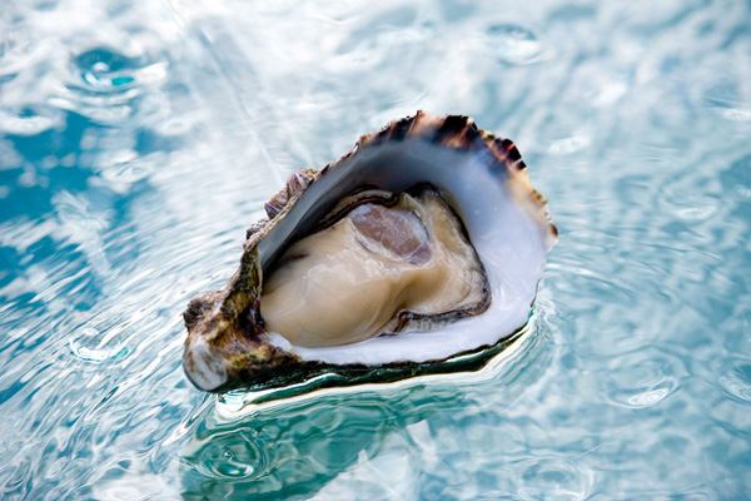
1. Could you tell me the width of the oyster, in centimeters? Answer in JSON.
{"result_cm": 5.2}
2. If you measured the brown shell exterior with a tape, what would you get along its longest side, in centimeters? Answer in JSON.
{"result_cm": 8.1}
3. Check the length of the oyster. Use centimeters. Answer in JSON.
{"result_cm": 8.9}
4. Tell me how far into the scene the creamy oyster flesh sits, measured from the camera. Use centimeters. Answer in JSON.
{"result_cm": 27.7}
